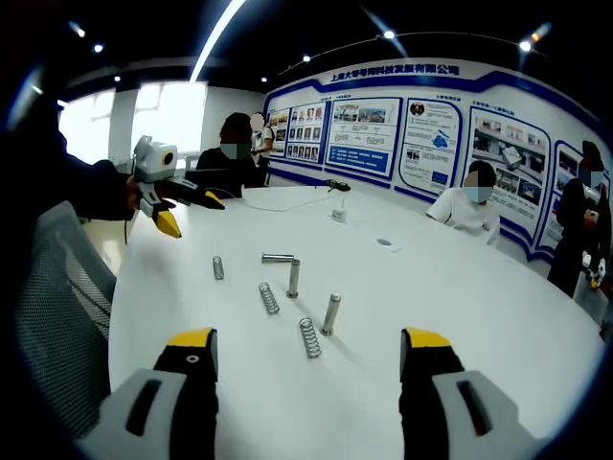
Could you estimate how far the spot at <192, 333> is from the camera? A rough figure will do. 4 inches
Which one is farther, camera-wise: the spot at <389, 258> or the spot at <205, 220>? the spot at <205, 220>
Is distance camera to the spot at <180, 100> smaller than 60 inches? no
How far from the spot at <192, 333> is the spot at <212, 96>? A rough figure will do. 200 inches
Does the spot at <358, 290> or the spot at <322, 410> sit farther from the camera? the spot at <358, 290>
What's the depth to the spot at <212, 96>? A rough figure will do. 132 inches
